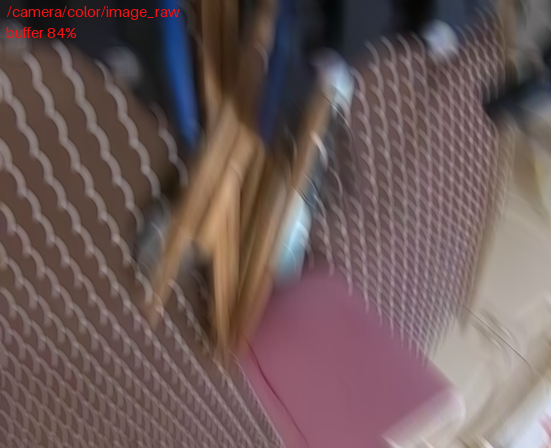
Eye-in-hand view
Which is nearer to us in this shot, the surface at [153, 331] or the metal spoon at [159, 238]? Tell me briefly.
Pretty sure it's the metal spoon at [159, 238].
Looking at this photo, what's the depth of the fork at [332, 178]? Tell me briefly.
The fork at [332, 178] sits about 17.2 cm away.
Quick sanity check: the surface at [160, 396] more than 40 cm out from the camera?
No.
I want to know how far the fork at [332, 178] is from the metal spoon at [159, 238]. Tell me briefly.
Somewhere around 8.4 cm.
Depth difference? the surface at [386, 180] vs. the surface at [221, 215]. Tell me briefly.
Close to 6.1 cm.
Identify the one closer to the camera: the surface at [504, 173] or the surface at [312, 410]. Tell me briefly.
It's the surface at [312, 410].
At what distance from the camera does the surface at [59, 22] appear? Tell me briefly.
5.8 cm.
